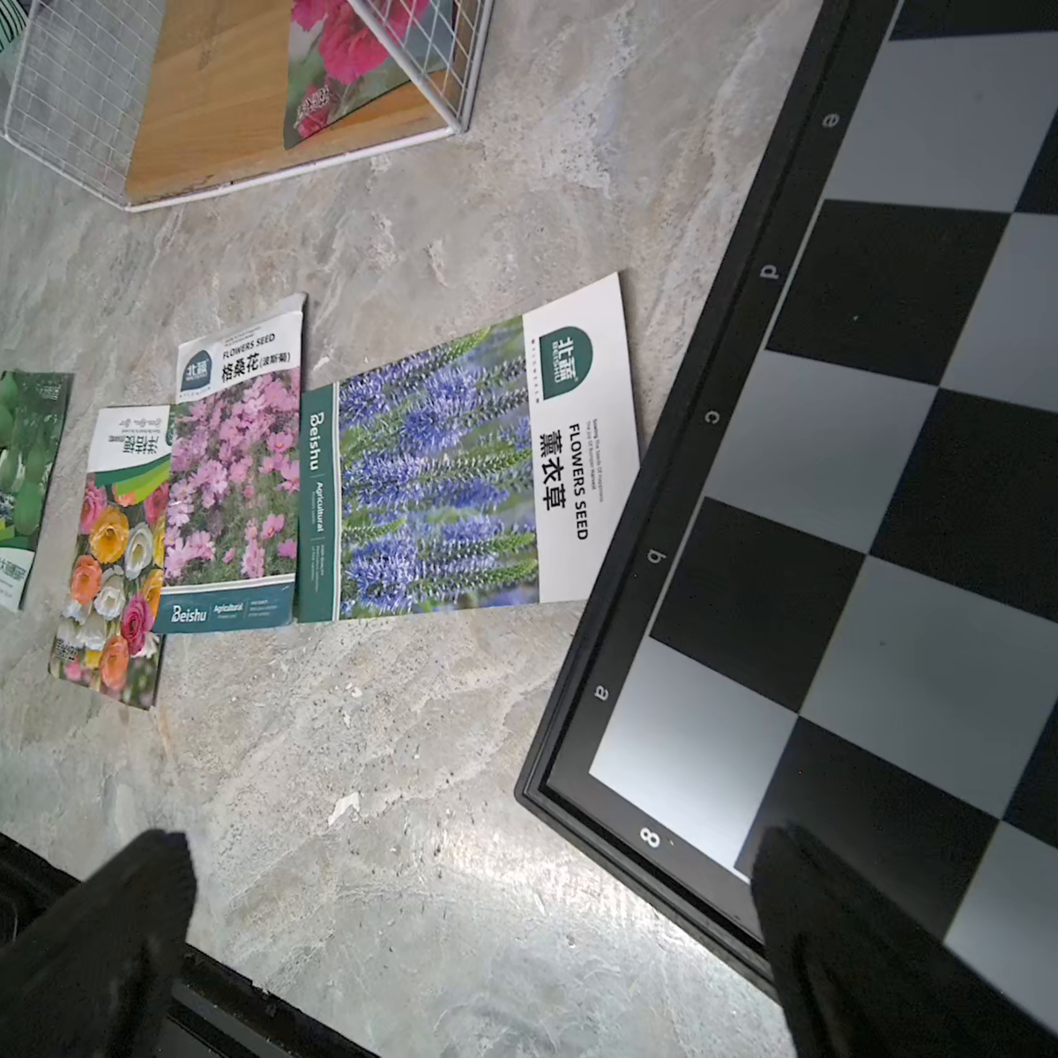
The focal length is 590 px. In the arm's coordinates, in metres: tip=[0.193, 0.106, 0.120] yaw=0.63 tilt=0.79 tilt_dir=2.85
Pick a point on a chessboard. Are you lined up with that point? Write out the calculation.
Chessboard: pixel (972, 549)
Where the gripper would land if lowered vertically: (616, 756)
Offset right in the image ≈ 0.080 m
Offset up in the image ≈ 0.050 m
Image right, in the arm's axes = (cos(yaw), sin(yaw)) = (cos(0.63), sin(0.63)) = (0.808, 0.589)
Image up, in the arm's axes = (-sin(yaw), cos(yaw)) = (-0.589, 0.808)
Move = offset right * image right + offset up * image up = 0.080 * (0.808, 0.589) + 0.050 * (-0.589, 0.808) = (0.035, 0.088) m
Target = tip + move = (0.193, 0.106) + (0.035, 0.088) = (0.228, 0.194) m
Length of the move = sqrt(0.035^2 + 0.088^2) = 0.095 m
Lined up (within 0.02 m)? 0.095 >= 0.02, so no
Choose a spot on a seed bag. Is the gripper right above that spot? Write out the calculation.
Seed bag: pixel (333, 64)
Where the gripper would land if lowered vertically: (616, 756)
Offset right in the image ≈ -0.156 m
Offset up in the image ≈ 0.306 m
Image right, in the arm's axes = (cos(yaw), sin(yaw)) = (cos(0.63), sin(0.63)) = (0.808, 0.589)
Image up, in the arm's axes = (-sin(yaw), cos(yaw)) = (-0.589, 0.808)
Move = offset right * image right + offset up * image up = -0.156 * (0.808, 0.589) + 0.306 * (-0.589, 0.808) = (-0.306, 0.155) m
Target = tip + move = (0.193, 0.106) + (-0.306, 0.155) = (-0.113, 0.261) m
Length of the move = sqrt((-0.306)^2 + 0.155^2) = 0.343 m
Lined up (within 0.02 m)? 0.343 >= 0.02, so no
